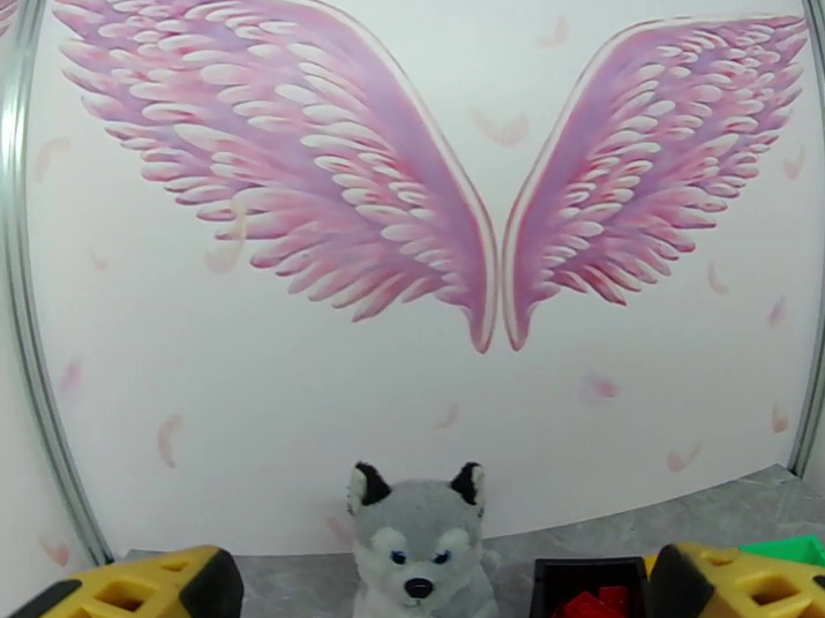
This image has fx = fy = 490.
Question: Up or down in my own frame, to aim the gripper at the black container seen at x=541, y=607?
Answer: It's down in the gripper's frame.

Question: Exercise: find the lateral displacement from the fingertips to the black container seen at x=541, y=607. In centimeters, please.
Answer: 8.8 cm right or so.

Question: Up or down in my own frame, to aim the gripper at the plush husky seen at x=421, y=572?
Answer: Shift down.

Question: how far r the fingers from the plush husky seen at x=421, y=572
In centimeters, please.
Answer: approx 28.2 cm

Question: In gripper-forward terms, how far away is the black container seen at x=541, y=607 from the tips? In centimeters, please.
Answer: 18.1 cm forward.

